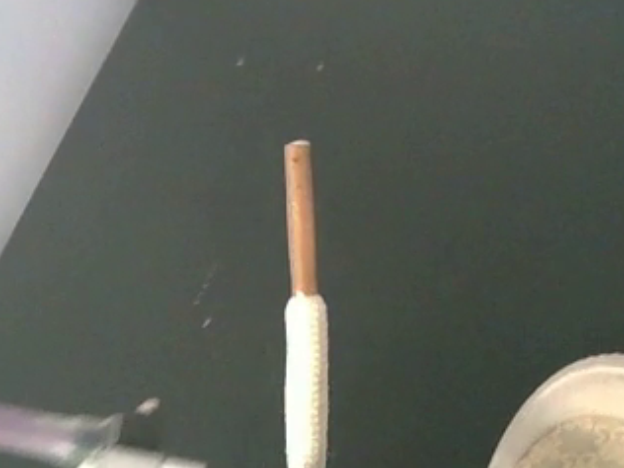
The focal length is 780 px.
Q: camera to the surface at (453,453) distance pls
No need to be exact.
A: 0.38 m
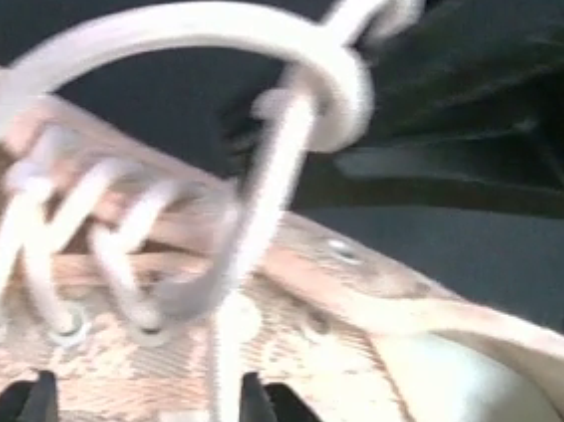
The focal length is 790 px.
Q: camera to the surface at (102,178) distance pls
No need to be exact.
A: 0.16 m
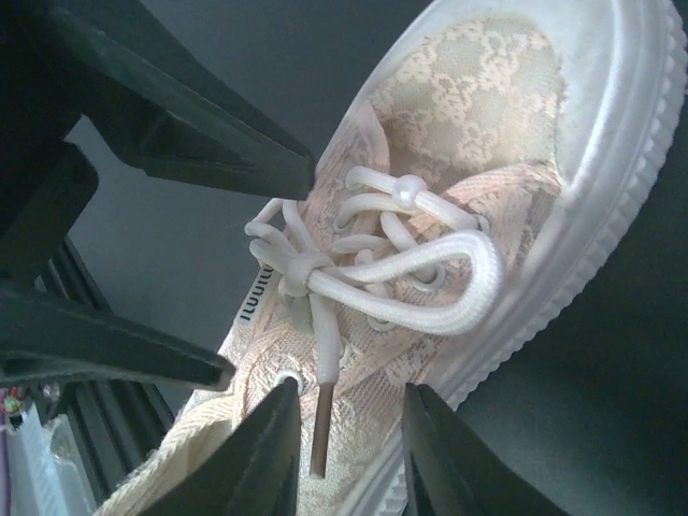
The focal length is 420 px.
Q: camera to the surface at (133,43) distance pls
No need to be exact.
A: 0.09 m
